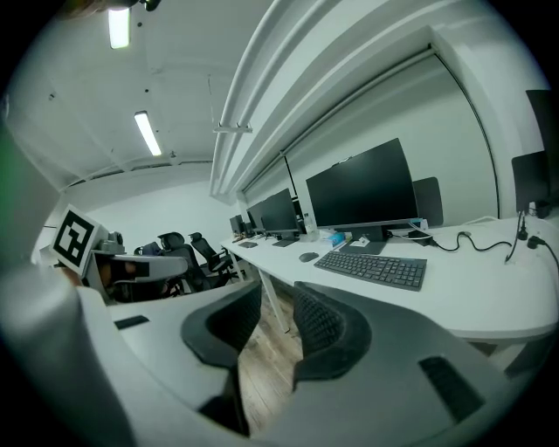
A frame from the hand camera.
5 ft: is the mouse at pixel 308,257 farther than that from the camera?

no

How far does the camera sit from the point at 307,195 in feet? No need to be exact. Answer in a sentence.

That's 5 ft.

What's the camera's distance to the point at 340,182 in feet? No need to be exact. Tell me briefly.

Roughly 2 ft from the viewpoint.

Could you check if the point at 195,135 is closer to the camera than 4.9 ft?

no

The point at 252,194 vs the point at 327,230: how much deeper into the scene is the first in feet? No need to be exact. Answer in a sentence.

It's 6 ft farther away.

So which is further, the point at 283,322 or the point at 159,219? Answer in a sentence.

The farther one is the point at 159,219.

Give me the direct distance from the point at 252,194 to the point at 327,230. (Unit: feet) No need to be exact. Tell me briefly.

Just about 7 ft.

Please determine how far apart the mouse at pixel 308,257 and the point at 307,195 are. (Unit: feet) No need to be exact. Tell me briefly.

Looks like 3 ft.

